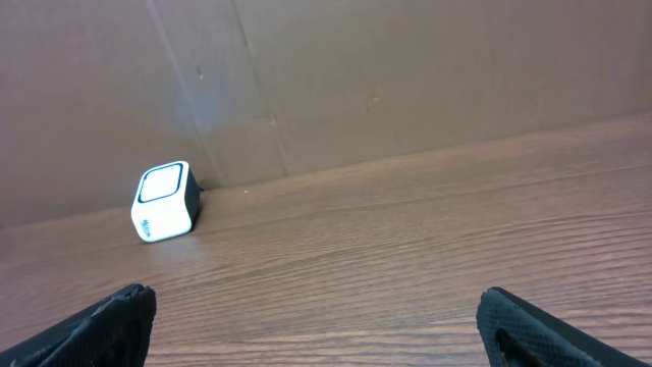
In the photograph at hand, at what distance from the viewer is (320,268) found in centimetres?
39.1

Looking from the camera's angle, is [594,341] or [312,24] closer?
[594,341]

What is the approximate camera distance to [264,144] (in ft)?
2.09

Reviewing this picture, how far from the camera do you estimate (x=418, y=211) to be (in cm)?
44.7

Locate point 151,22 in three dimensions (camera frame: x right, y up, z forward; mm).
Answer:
(-293, 271, 558)

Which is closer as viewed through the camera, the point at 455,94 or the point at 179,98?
the point at 455,94

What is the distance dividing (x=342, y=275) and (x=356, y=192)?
0.19 meters

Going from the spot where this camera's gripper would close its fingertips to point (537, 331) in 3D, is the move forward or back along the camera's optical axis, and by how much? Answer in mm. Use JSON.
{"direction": "back", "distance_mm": 25}

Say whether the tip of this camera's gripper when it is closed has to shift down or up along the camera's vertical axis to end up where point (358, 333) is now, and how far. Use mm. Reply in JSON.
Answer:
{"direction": "down", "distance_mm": 103}

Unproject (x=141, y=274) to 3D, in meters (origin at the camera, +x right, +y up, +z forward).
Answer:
(-0.260, -0.132, 0.469)

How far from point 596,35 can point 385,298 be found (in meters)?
0.53

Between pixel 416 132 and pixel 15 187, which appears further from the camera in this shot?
pixel 15 187

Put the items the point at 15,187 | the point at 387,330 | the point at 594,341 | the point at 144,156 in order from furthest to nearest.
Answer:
the point at 15,187 → the point at 144,156 → the point at 387,330 → the point at 594,341

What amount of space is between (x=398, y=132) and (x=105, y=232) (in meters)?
0.58

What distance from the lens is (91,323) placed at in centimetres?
7.0

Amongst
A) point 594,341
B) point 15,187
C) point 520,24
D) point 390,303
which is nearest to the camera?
point 594,341

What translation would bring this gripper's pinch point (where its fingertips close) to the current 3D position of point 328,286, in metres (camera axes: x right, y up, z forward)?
(0.006, -0.079, 0.266)

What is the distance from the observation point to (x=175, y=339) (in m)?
0.34

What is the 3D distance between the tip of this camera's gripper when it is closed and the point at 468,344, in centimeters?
22.9

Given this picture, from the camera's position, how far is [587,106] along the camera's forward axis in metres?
0.55

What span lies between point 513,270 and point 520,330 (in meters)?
0.29

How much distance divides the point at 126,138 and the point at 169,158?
0.304 ft

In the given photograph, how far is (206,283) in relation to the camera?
0.41 metres

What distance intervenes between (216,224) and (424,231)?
334mm

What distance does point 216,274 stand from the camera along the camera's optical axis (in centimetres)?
42.7

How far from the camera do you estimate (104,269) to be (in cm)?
50.5

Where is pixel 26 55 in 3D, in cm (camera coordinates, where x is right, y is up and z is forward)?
(-54.8, 23.4, 60.6)
